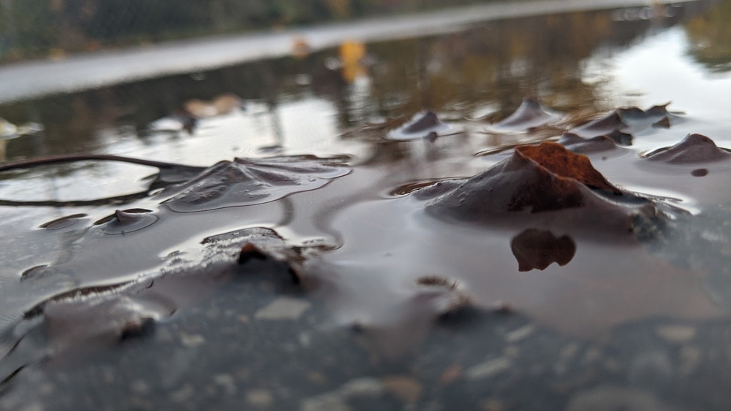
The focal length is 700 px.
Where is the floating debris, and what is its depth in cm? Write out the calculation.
Location: (536, 188)
Edges: (427, 188), (648, 201)
Size in pixels = sqrt((648 - 427)^2 + (201 - 188)^2) = 221 px
Actual size: about 6.0 cm
Depth = focal length * actual size / size in pixels = 700 * 6.0 / 221 = 19.0 cm
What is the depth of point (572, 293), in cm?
16.1
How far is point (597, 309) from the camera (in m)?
0.156
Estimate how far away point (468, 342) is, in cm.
15.4
